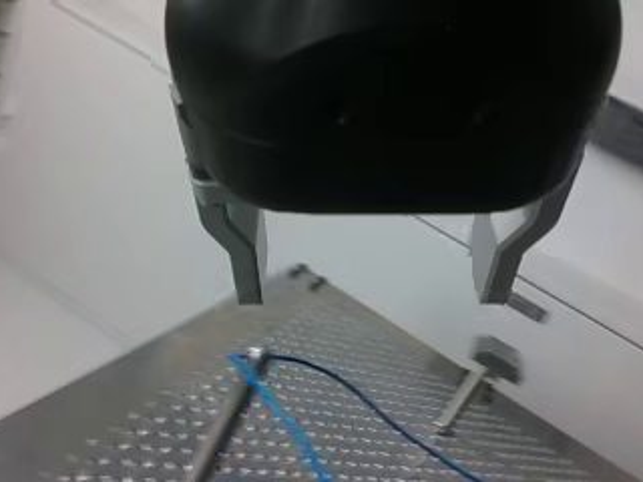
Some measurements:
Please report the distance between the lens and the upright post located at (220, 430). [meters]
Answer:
Around 0.299 m.
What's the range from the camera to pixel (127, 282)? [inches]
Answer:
Estimated at 59.7 in.
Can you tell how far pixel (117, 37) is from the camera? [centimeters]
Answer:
About 137.0 cm from the camera.
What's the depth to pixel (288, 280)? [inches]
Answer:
Depth: 29.2 in.
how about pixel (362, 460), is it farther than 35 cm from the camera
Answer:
Yes
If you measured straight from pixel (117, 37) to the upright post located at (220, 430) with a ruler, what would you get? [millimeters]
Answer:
Estimated: 1265 mm.
